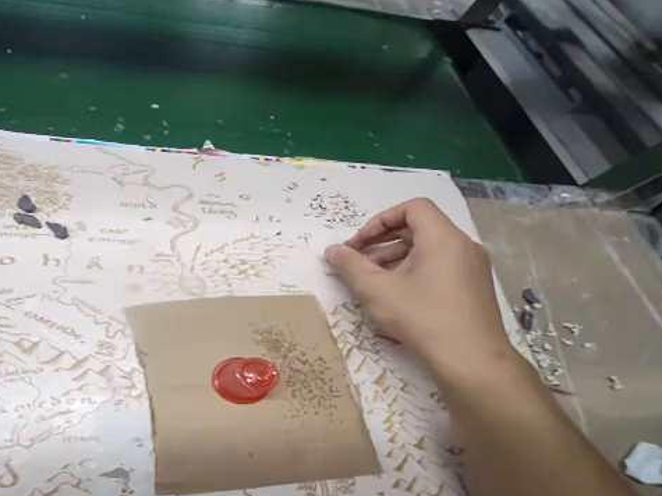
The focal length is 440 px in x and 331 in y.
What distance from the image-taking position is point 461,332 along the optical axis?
0.28m

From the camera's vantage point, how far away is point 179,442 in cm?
22.2

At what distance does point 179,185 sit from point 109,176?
5.8 cm

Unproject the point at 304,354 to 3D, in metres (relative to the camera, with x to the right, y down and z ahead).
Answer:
(-0.017, 0.095, 0.297)

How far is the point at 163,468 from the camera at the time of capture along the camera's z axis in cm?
20.9

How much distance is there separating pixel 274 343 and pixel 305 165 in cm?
22.7

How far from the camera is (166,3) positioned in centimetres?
54.2

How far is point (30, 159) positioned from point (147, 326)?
0.20 meters

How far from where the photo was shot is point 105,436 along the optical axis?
8.16 inches

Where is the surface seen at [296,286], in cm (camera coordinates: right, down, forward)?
(-2.6, 3.8, 33.8)

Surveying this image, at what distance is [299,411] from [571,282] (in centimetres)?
31.1

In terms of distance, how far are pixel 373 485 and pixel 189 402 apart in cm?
12.9

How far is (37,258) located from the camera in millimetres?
256

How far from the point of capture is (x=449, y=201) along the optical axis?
0.48 meters

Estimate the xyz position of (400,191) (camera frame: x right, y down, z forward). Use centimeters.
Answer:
(5.4, -6.4, 45.8)

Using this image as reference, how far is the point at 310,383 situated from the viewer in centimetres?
28.5

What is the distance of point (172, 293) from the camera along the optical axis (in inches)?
11.27

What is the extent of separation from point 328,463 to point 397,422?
0.07m
